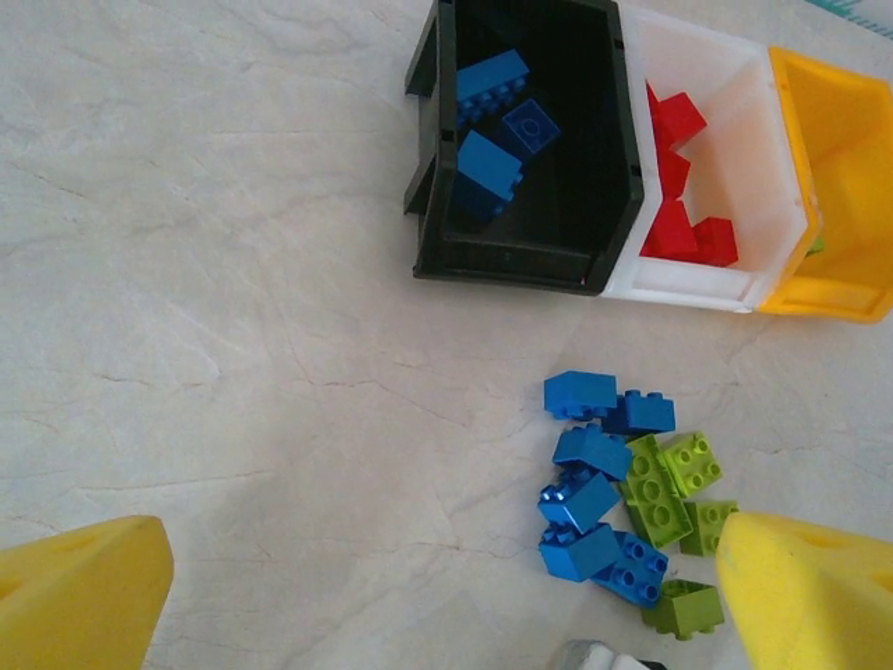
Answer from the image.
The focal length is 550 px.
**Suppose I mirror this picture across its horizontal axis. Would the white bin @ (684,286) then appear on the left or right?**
Right

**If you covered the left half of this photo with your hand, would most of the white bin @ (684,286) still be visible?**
Yes

